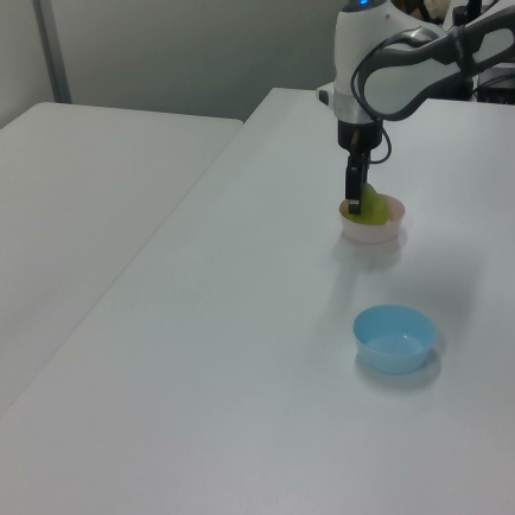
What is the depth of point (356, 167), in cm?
119.0
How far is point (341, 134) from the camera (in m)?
1.20
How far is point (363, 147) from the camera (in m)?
1.19
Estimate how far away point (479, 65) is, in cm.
94.5
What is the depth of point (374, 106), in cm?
103.0
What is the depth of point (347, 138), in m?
1.19
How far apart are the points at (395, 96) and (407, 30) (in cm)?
12.8
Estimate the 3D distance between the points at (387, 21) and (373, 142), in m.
0.20
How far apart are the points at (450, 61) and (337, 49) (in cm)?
21.1
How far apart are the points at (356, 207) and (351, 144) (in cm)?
11.3
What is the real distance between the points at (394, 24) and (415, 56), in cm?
11.6
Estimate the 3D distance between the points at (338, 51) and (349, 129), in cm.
13.0
